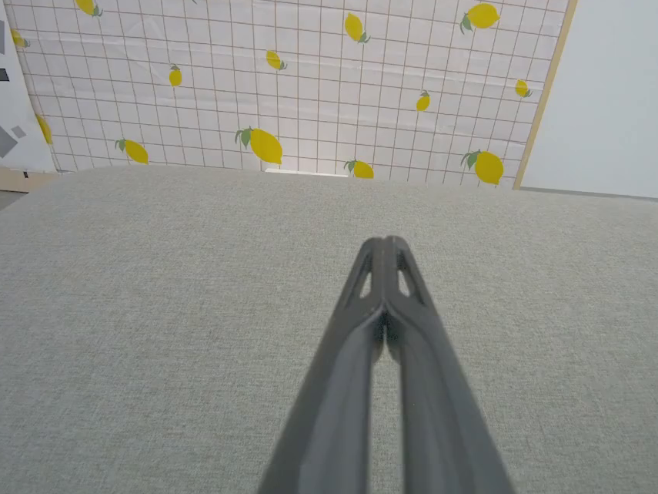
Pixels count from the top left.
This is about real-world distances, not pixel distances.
* **line length the spot at pixel 152,258 to the spot at pixel 547,137:** 1155 millimetres
* **depth to the spot at pixel 541,451:** 197 millimetres
* **the spot at pixel 152,258 vs the spot at pixel 345,53 closest:** the spot at pixel 152,258
* **range offset the spot at pixel 33,167 behind the spot at pixel 30,484:** 917 millimetres
* **depth to the spot at pixel 562,84:** 979 millimetres
* **Distance (the spot at pixel 30,484, the spot at pixel 541,451):** 257 millimetres
* **the spot at pixel 547,137 camera range:** 1066 millimetres
